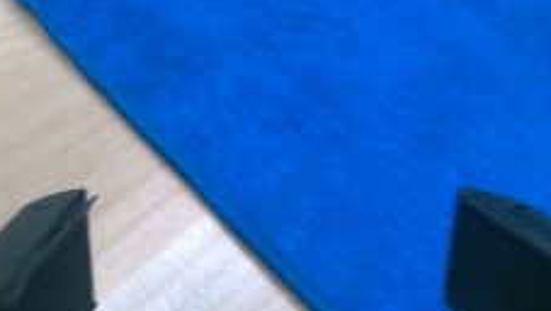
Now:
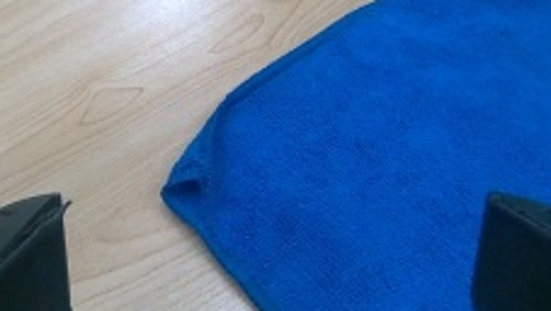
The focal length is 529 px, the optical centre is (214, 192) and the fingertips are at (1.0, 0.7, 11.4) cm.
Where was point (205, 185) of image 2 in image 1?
out of view
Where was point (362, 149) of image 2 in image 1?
out of view
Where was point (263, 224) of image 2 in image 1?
[99, 10]
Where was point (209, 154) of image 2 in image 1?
out of view
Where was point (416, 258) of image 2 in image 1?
[241, 44]
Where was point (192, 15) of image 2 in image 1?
out of view
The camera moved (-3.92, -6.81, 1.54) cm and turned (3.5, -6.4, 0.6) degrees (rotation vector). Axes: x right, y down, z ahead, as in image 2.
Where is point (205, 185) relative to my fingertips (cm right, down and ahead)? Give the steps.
In image 1: out of view, so can't triangulate
Estimated depth ≈ 19.6 cm
Right of the camera = (x - centre x) * depth / focal length = (205 - 214) * 19.6 / 529 = -0.3 cm
Down from the camera = (y - centre y) * depth / focal length = (185 - 192) * 19.6 / 529 = -0.3 cm
From the fingertips = (right, down, depth) - fingertips = (-0.3, -0.3, 19.6) - (1.0, 0.7, 11.4) = (-1.3, -1.0, 8.2) cm
Between the fingers? no
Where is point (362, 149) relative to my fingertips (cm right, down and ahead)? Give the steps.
In image 1: out of view, so can't triangulate
Estimated depth ≈ 21.2 cm
Right of the camera = (x - centre x) * depth / focal length = (362 - 214) * 21.2 / 529 = 5.9 cm
Down from the camera = (y - centre y) * depth / focal length = (149 - 192) * 21.2 / 529 = -1.7 cm
From the fingertips = (right, down, depth) - fingertips = (5.9, -1.7, 21.2) - (1.0, 0.7, 11.4) = (4.9, -2.4, 9.8) cm
Between the fingers? no
